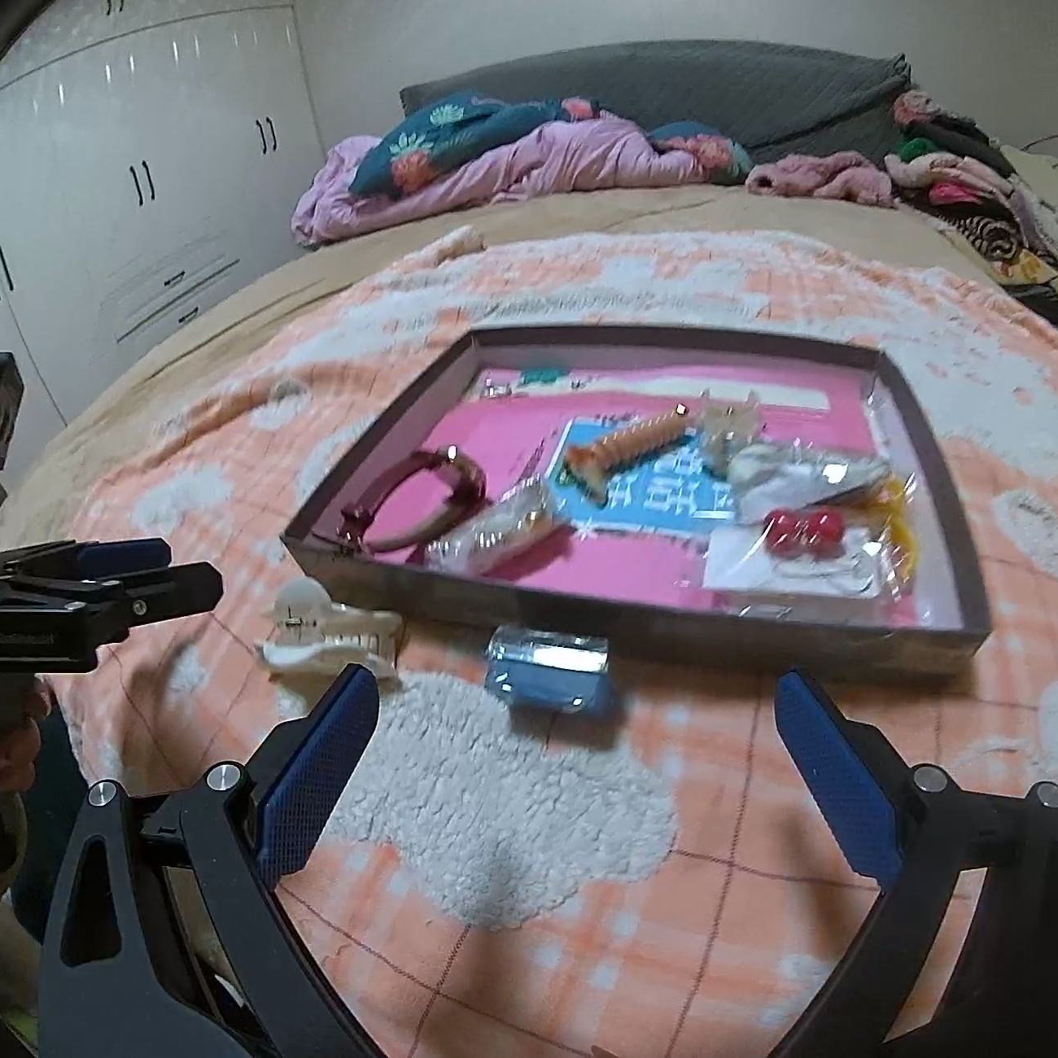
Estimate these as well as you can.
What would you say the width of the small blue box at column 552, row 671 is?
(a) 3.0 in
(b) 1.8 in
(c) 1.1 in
c
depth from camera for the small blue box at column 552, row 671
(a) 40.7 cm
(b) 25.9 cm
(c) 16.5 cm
c
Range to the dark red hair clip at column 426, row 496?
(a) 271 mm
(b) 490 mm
a
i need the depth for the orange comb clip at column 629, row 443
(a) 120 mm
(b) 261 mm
b
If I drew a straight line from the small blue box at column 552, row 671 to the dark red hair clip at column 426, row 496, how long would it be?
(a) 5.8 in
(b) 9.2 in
a
